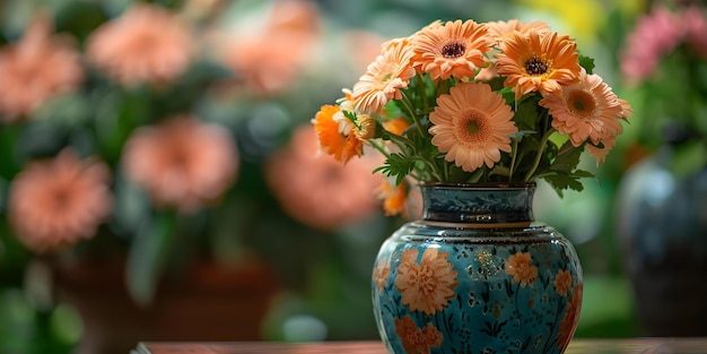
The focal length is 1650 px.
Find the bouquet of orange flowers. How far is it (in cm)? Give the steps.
Position in the image: (476, 109)
Opposite edges: (315, 115), (627, 102)
Span in the image = √((627 − 315)² + (115 − 102)²) = 312 px
Actual span ≈ 25.3 cm
Depth = focal length × actual span ÷ span in the image = 1650 × 25.3 ÷ 312 = 133.8 cm
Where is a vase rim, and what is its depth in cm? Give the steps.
Position in the image: (480, 186)
Opposite edges: (419, 184), (534, 186)
Span in the image = √((534 − 419)² + (186 − 184)²) = 115 px
Actual span ≈ 9.4 cm
Depth = focal length × actual span ÷ span in the image = 1650 × 9.4 ÷ 115 = 134.9 cm
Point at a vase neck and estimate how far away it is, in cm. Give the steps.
Position in the image: (479, 204)
Opposite edges: (422, 203), (532, 206)
Span in the image = √((532 − 422)² + (206 − 203)²) = 110 px
Actual span ≈ 9.0 cm
Depth = focal length × actual span ÷ span in the image = 1650 × 9.0 ÷ 110 = 135.0 cm
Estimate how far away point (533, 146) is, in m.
1.35
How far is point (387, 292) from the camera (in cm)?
135.8
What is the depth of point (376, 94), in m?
1.32
